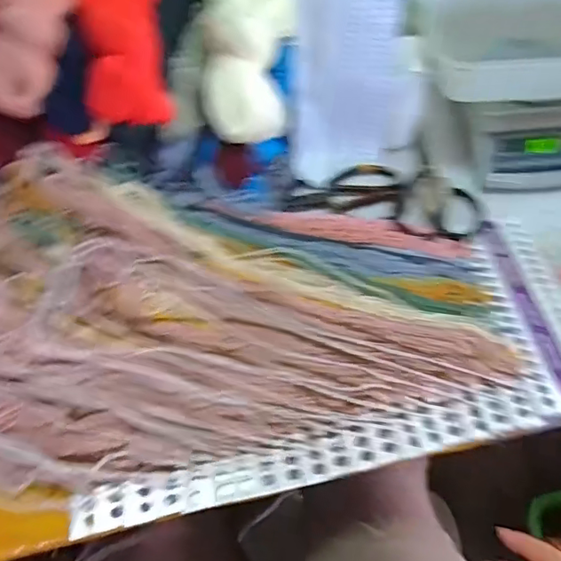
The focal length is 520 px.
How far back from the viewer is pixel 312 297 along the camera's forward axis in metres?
0.546

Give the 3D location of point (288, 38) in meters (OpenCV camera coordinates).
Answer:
(0.010, -0.283, 0.610)

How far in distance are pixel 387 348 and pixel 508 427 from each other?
132 millimetres

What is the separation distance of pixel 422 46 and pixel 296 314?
14.41 inches

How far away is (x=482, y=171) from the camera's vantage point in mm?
639

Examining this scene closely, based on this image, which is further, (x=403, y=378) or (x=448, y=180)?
(x=448, y=180)

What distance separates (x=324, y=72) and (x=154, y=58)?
0.644 ft

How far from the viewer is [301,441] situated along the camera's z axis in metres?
0.491

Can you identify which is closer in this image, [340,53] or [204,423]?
[204,423]

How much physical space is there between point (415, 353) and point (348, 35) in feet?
1.207

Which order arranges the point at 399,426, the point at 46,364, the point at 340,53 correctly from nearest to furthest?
the point at 399,426 < the point at 46,364 < the point at 340,53

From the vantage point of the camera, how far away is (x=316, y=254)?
575 millimetres

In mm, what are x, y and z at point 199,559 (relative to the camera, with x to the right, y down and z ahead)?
(-92, 321, 612)

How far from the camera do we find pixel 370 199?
2.137 ft

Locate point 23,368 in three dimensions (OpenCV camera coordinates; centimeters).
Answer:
(-25.3, 8.7, 53.7)

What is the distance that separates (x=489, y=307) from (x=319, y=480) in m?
0.255

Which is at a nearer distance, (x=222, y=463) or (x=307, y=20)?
(x=222, y=463)

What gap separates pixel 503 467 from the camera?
123.4 cm

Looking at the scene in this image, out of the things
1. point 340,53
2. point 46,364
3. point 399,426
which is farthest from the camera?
point 340,53

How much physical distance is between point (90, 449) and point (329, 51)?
19.56 inches

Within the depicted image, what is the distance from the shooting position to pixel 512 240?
0.598m

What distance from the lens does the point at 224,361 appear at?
1.738ft

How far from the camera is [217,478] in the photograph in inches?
19.19
